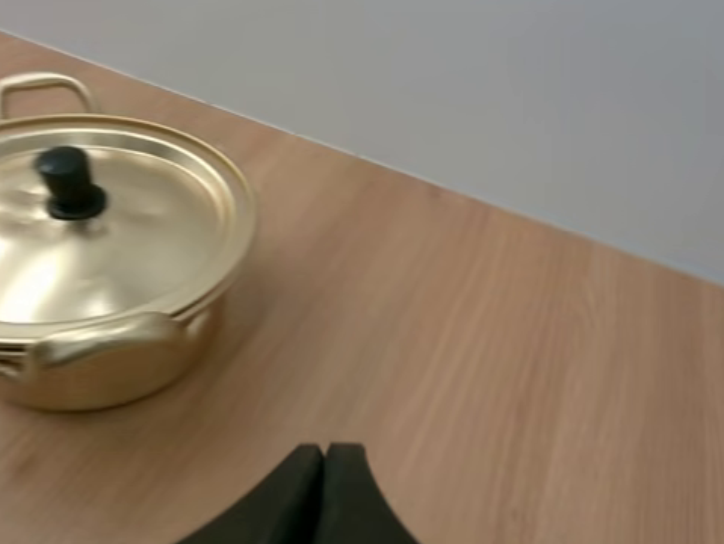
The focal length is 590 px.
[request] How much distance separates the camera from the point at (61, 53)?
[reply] It's roughly 548 mm from the lens.
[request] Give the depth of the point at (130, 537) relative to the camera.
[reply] 245 mm.
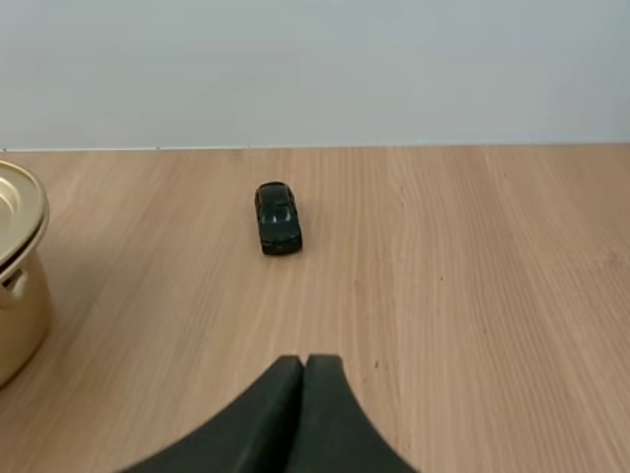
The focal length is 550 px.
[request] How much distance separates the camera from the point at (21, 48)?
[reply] It's roughly 458 mm from the lens.
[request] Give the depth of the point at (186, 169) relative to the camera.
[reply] 468 mm.
